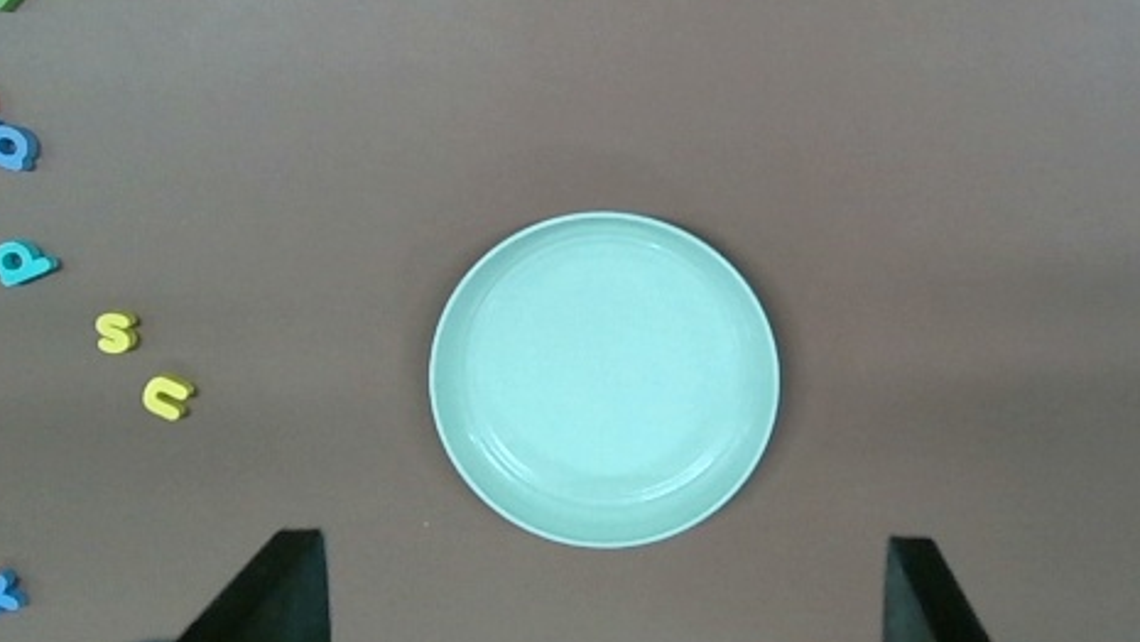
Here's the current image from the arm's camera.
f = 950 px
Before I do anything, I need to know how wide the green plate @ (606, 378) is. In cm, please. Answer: approx. 20.0 centimetres
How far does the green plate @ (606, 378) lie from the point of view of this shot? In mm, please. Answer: approx. 559 millimetres
